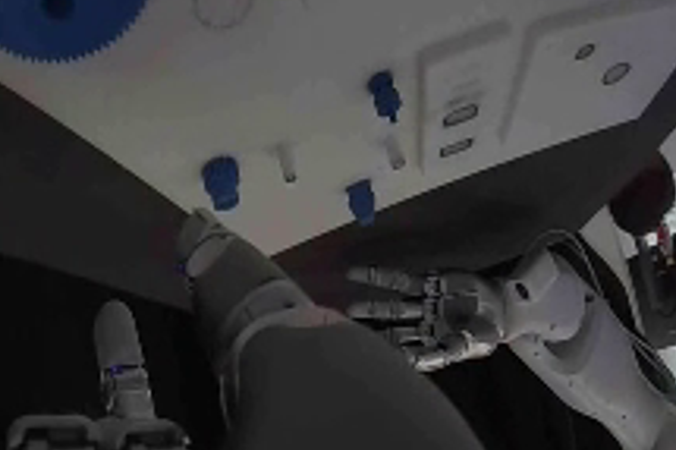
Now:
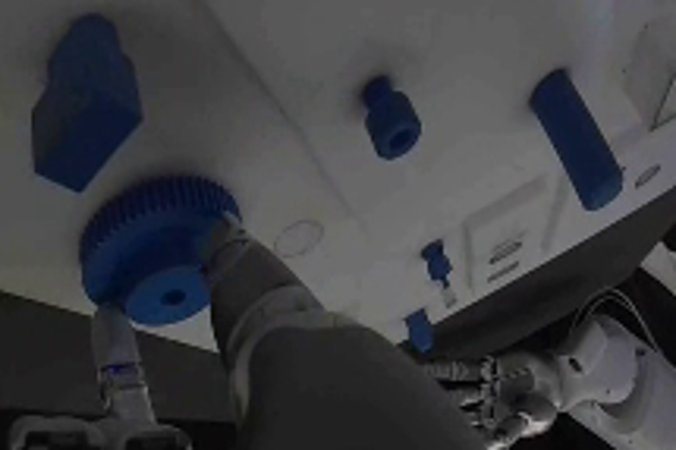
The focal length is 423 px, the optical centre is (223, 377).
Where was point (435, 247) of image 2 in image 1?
[384, 78]
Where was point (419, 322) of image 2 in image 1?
[362, 196]
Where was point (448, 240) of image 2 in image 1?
[398, 74]
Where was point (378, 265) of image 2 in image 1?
[319, 84]
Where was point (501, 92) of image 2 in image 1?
out of view
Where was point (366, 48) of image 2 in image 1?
out of view
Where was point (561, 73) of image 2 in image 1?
out of view
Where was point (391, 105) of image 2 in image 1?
out of view
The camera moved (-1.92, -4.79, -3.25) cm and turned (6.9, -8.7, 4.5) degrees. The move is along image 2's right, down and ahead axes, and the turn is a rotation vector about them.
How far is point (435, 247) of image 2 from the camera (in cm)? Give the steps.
Match in image 1: (384, 78)
Lens distortion: too large to triangulate
Depth by eye ≈ 21.9 cm
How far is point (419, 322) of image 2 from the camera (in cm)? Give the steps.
Match in image 1: (362, 196)
Lens distortion: too large to triangulate
Depth by eye ≈ 31.3 cm
